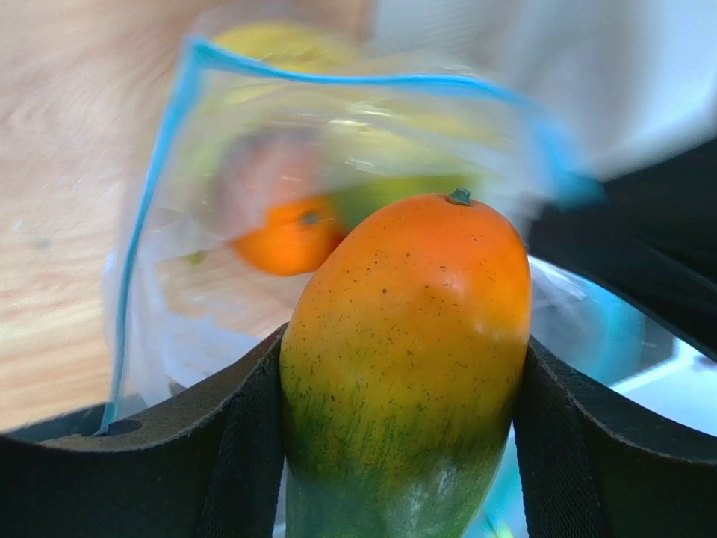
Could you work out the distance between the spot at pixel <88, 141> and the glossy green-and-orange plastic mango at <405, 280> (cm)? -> ~22.7 centimeters.
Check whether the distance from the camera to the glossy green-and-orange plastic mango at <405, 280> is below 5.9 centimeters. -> Nope.
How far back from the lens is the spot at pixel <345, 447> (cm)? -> ~10.9 centimeters.
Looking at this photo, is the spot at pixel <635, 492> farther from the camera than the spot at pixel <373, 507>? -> Nope.
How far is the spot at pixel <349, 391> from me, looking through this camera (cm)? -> ~10.8 centimeters.
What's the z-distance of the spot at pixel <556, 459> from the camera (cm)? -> ~9.3 centimeters.
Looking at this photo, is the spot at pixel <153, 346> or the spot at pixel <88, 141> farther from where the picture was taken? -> The spot at pixel <153, 346>.
